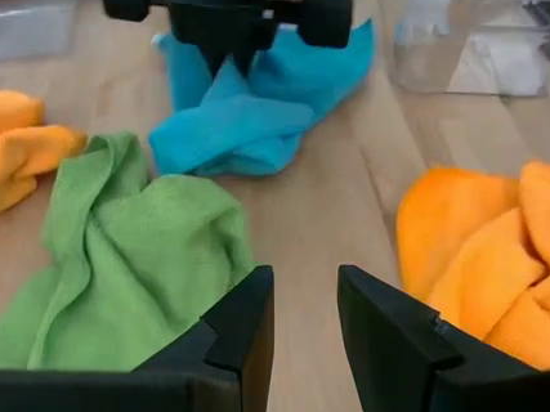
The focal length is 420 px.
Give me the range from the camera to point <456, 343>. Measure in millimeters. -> Roughly 65 millimeters from the viewpoint.
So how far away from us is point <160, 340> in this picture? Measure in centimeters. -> 23 centimeters from the camera.
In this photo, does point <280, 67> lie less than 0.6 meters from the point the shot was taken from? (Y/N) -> Y
